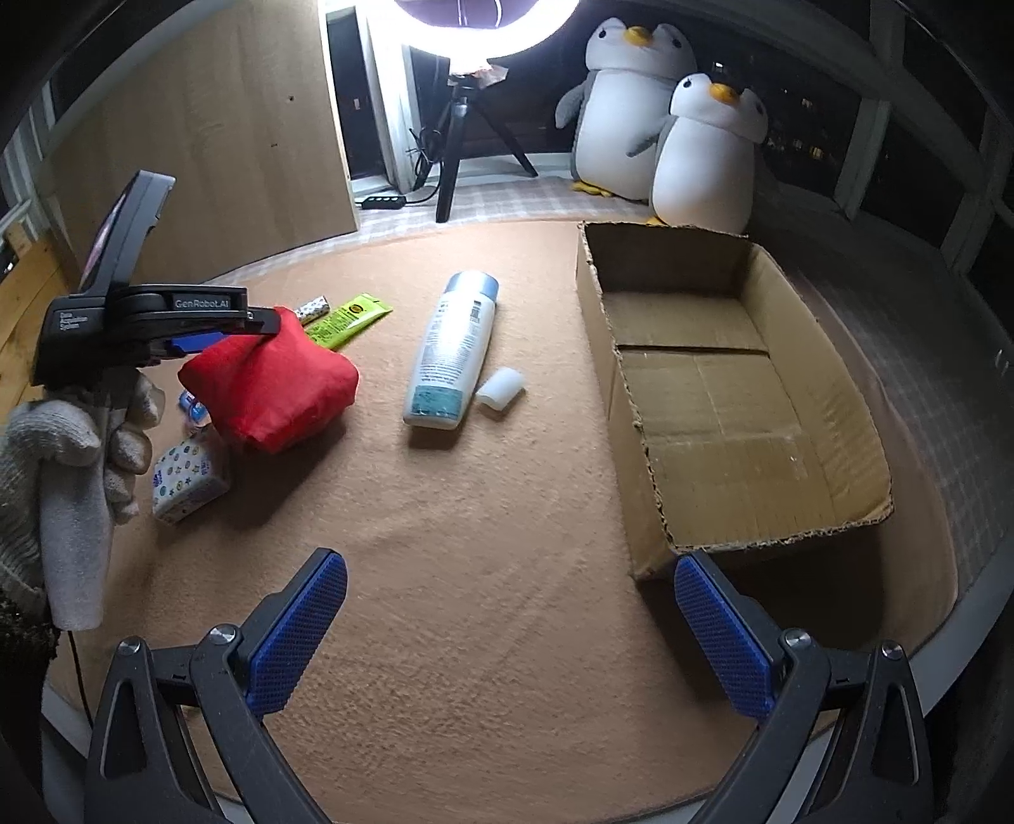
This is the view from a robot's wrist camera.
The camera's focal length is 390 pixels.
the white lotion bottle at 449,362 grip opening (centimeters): 4.4
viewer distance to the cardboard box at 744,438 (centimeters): 23.6
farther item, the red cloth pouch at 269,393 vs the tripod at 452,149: tripod
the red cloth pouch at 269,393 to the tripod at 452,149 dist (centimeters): 36.2
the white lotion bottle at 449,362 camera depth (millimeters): 256
